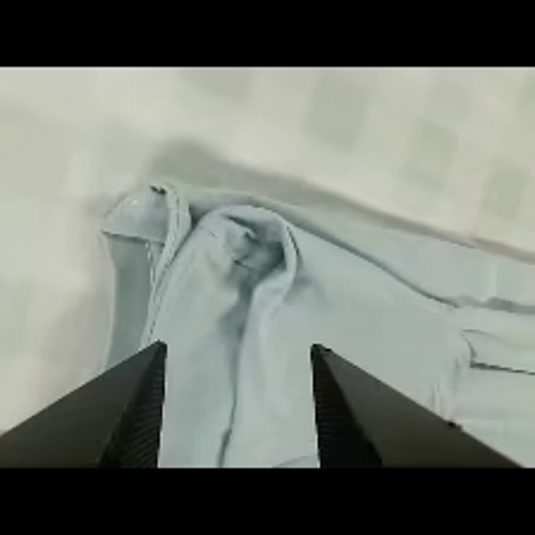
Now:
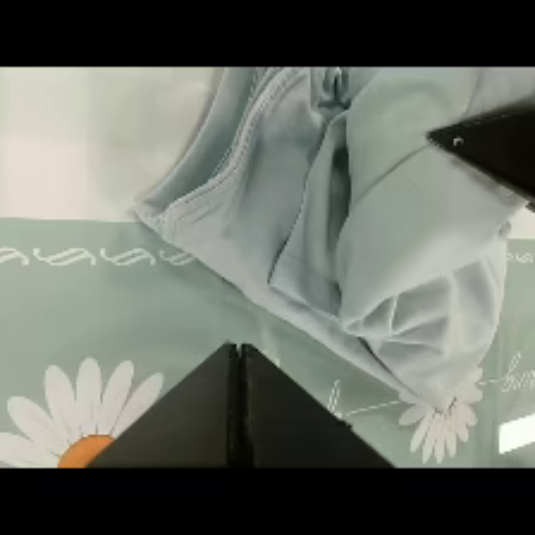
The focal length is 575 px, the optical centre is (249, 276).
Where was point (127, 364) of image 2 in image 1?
out of view
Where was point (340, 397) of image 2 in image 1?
out of view
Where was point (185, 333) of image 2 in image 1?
out of view
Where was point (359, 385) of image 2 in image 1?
out of view
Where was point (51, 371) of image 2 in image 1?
out of view
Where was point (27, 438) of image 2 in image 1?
out of view
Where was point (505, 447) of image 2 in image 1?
out of view
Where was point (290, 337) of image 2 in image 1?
out of view
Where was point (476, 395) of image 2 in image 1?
out of view
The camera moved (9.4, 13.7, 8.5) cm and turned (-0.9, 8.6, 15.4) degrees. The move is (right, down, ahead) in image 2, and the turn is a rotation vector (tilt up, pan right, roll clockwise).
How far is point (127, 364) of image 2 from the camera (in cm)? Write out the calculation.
Same point in image 1: out of view, so can't triangulate
Estimated depth ≈ 31.5 cm
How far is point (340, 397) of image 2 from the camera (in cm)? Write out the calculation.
Same point in image 1: out of view, so can't triangulate
Estimated depth ≈ 41.2 cm
